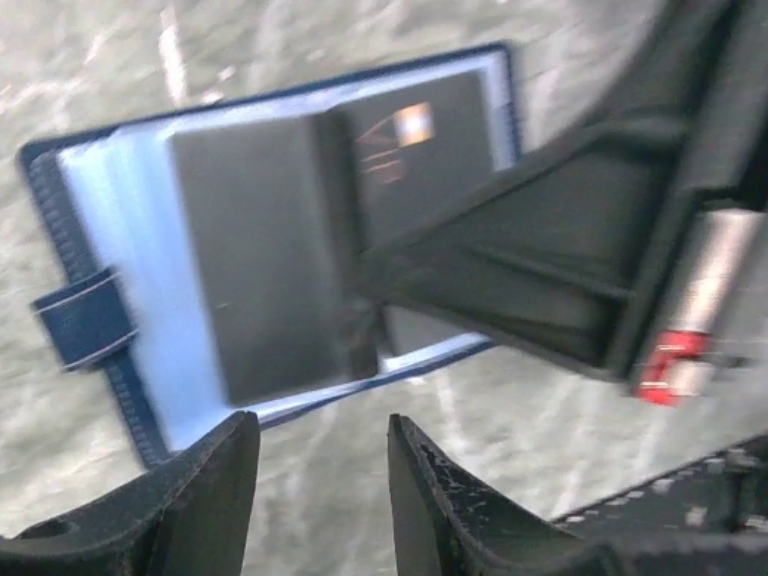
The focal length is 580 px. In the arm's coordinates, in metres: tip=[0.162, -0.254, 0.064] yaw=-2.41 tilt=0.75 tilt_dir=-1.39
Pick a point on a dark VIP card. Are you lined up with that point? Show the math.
Dark VIP card: at (420, 136)
Where the gripper would land if lowered straight down: (283, 380)
Gap right in the picture ≈ 0.047 m
Gap up in the picture ≈ 0.078 m
Picture right, in the arm's axes = (cos(yaw), sin(yaw)) = (cos(-2.41), sin(-2.41)) = (-0.744, -0.668)
Picture up, in the arm's axes = (-sin(yaw), cos(yaw)) = (0.668, -0.744)
Move = gap right × picture right + gap up × picture up = 0.047 × (-0.744, -0.668) + 0.078 × (0.668, -0.744) = (0.017, -0.089) m
New position = tip + move = (0.162, -0.254) + (0.017, -0.089) = (0.179, -0.343) m
Length of the move = √(0.017² + (-0.089)²) = 0.091 m
Lined up (within 0.02 m)? 0.091 ≥ 0.02, so no
